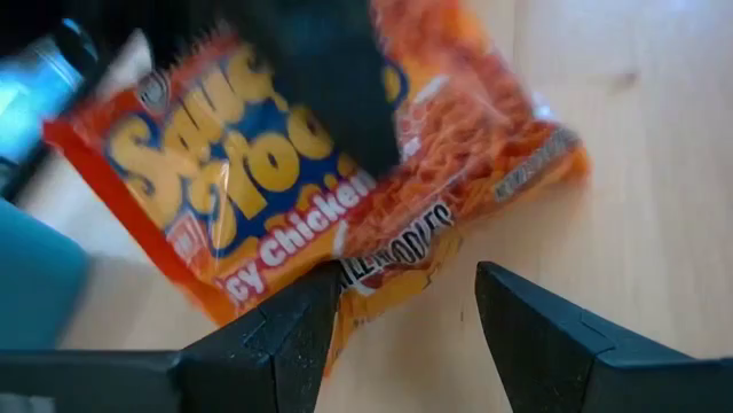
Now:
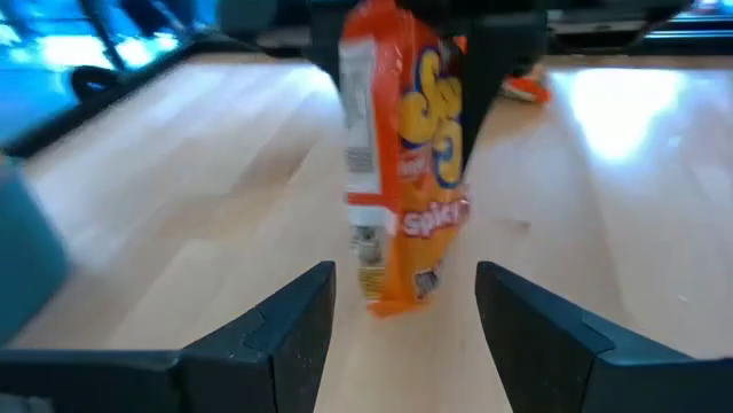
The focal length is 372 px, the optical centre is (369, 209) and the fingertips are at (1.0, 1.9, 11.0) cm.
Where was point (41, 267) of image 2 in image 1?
[50, 273]
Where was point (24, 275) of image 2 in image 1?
[31, 288]
